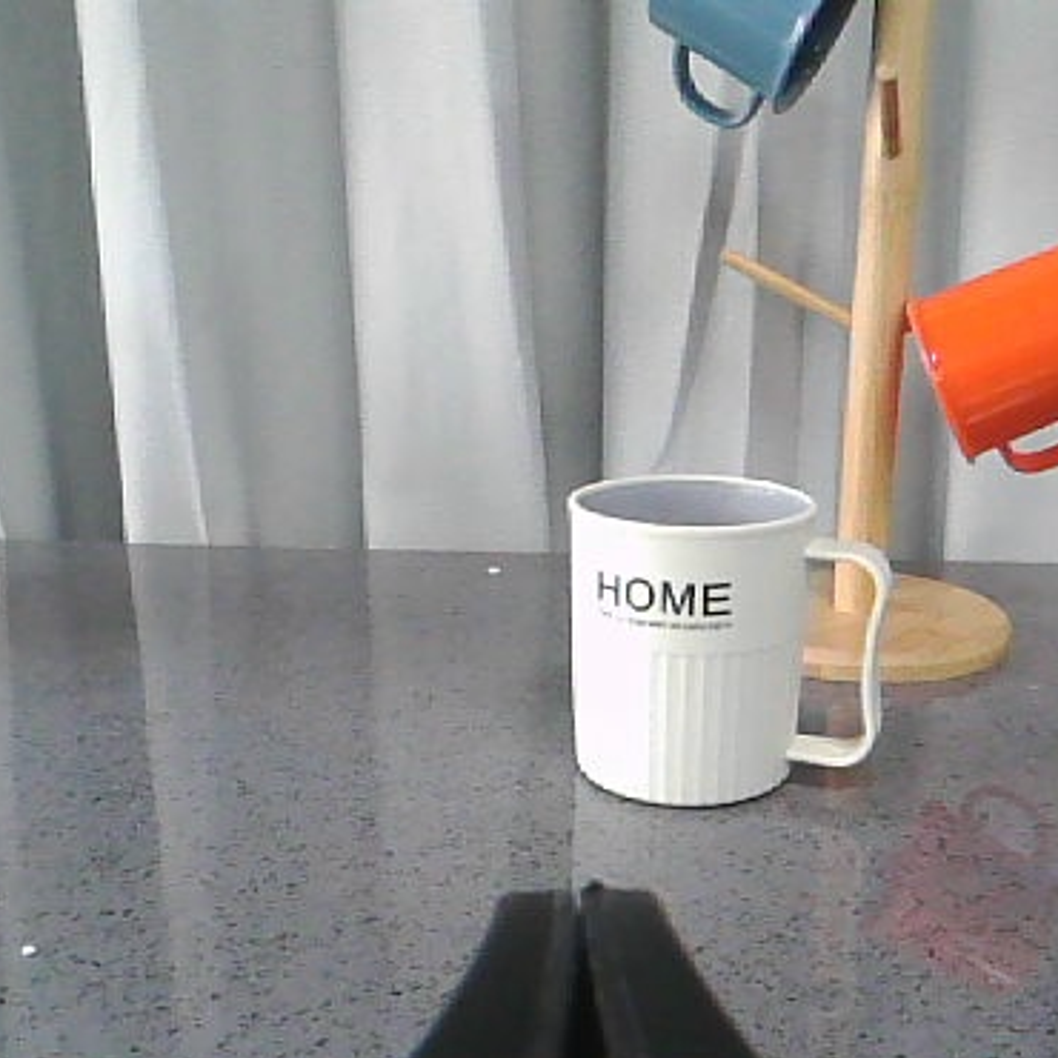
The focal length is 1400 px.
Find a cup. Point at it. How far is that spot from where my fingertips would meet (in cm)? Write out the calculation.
Where the fingertips would meet: pixel (606, 1039), depth: about 11.7 cm
Cup: pixel (690, 587), depth: about 43.7 cm
Ahead = object depth - fingertip depth = 43.7 - 11.7 = 32.0 cm
Right of the fingertips: about 3.4 cm
Down from the fingertips: about -5.2 cm
Straight-line distance = sqrt(ahead^2 + right^2 + down^2) = sqrt(32.0^2 + 3.4^2 + (-5.2)^2) = 32.6 cm
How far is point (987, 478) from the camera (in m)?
0.740
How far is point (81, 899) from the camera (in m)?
0.412
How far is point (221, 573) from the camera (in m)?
0.731
